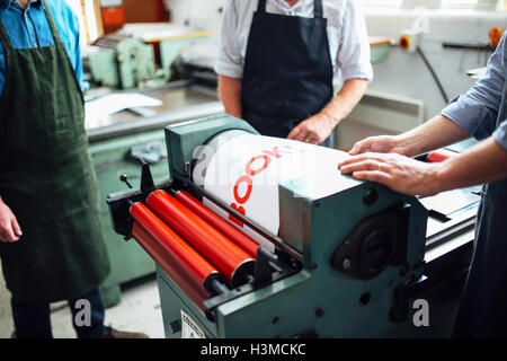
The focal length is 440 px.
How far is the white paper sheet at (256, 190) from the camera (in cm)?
85.5
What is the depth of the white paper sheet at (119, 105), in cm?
187.6
